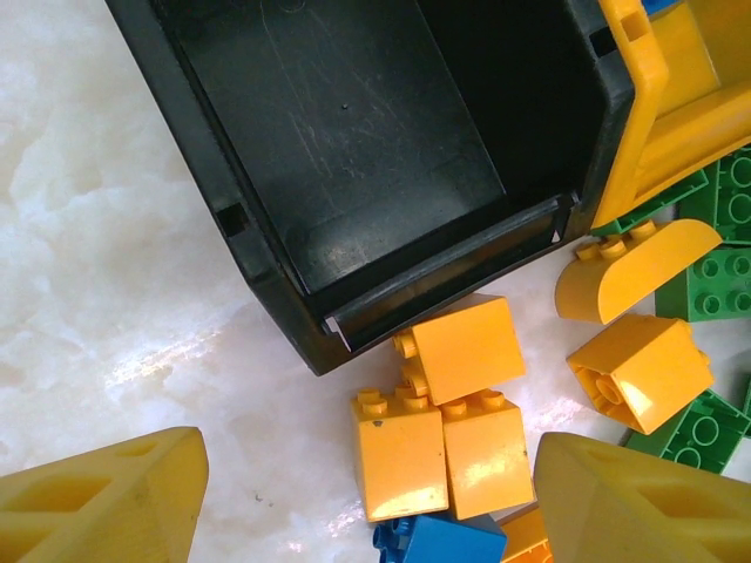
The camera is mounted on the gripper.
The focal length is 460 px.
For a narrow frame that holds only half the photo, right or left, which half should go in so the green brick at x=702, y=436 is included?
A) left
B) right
B
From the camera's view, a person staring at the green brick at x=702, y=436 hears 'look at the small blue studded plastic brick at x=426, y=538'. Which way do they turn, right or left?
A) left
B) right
A
